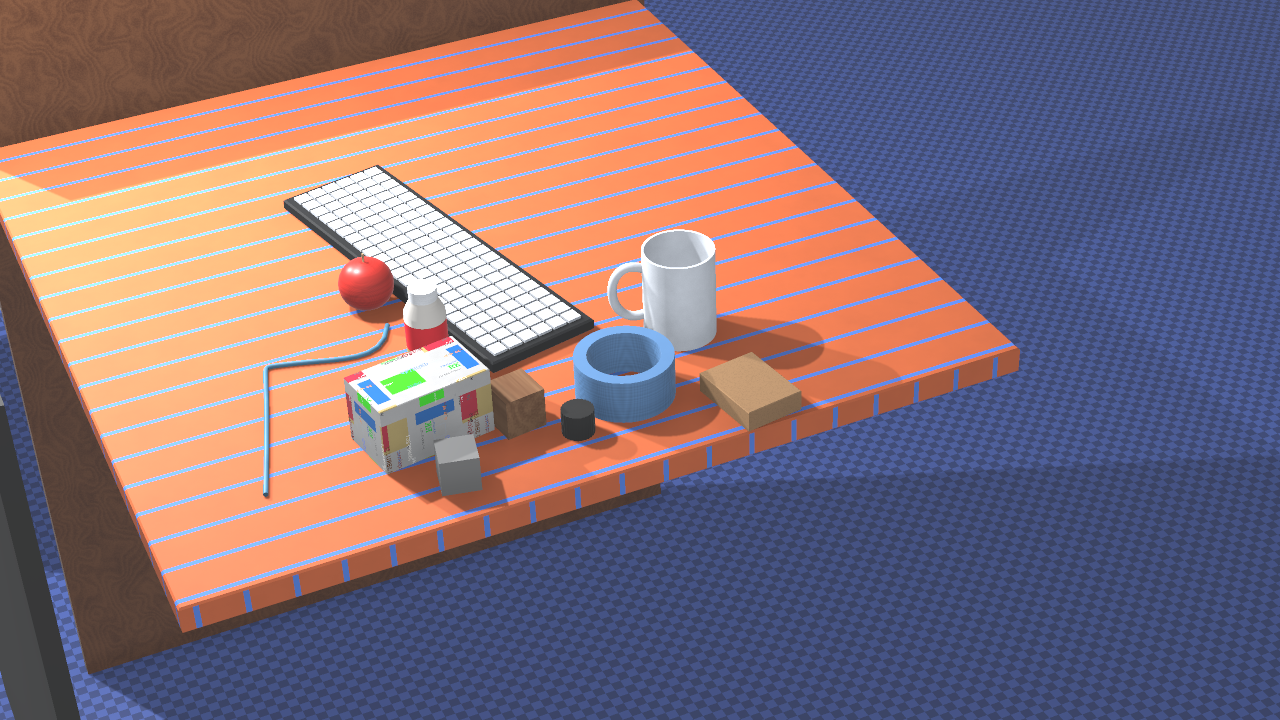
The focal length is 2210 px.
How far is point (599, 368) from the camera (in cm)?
227.2
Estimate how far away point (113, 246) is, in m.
2.523
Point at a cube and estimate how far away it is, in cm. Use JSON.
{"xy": [517, 404], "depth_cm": 218.1}
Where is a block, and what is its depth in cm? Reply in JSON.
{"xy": [457, 465], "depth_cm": 210.9}
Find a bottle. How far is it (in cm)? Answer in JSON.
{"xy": [424, 315], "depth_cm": 225.9}
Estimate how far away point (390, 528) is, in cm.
208.8
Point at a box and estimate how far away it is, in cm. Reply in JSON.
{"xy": [750, 391], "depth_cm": 221.1}
